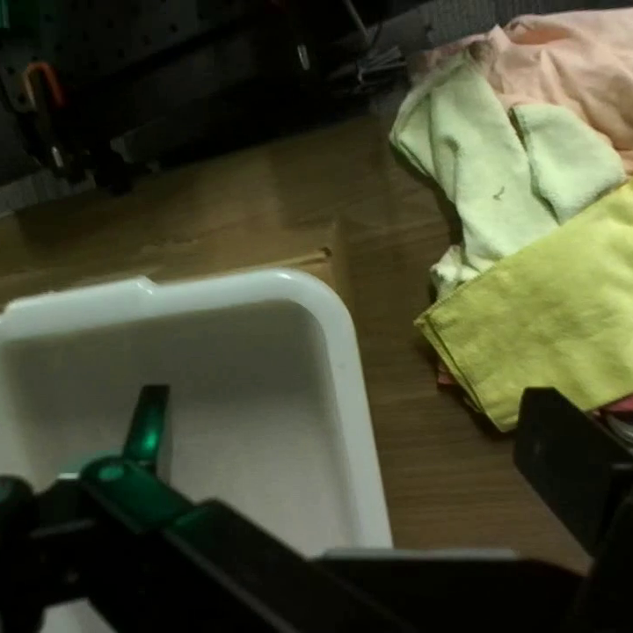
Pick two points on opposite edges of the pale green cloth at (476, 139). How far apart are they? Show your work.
True span: about 17.6 cm
Edge pixels: (435, 71), (536, 238)
Apparent span = sqrt((536 - 435)^2 + (238 - 71)^2) = 195 px
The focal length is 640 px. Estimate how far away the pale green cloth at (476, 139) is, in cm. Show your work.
Depth = focal length * true span / apparent span = 640 * 17.6 / 195 = 57.8 cm
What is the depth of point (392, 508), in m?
0.705
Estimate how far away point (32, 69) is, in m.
0.560
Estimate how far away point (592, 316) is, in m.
0.554
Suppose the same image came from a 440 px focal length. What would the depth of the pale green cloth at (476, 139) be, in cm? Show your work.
Depth = focal length * true span / apparent span = 440 * 17.6 / 195 = 39.7 cm
